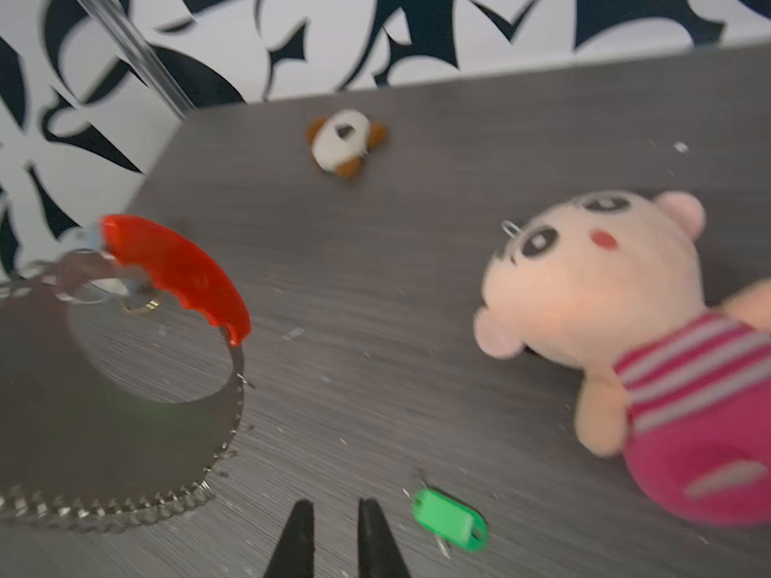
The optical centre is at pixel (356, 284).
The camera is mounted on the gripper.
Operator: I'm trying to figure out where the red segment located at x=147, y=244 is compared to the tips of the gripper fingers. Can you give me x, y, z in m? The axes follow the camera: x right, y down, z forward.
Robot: (-0.083, -0.072, 0.078)
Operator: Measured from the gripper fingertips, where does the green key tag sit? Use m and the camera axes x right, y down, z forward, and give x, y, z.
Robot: (0.071, 0.086, 0.167)
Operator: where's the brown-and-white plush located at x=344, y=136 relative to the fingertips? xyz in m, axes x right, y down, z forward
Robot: (0.009, -0.222, 0.351)
